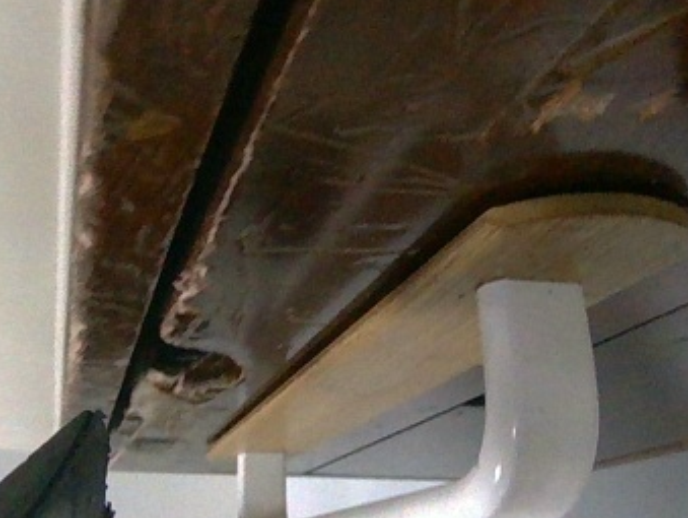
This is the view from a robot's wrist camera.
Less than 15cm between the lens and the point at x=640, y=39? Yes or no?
yes
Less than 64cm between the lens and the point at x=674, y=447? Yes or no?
yes
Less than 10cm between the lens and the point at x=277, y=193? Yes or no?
yes
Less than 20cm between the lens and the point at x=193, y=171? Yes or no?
yes
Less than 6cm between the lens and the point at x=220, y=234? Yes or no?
no
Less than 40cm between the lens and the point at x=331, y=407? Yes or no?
yes
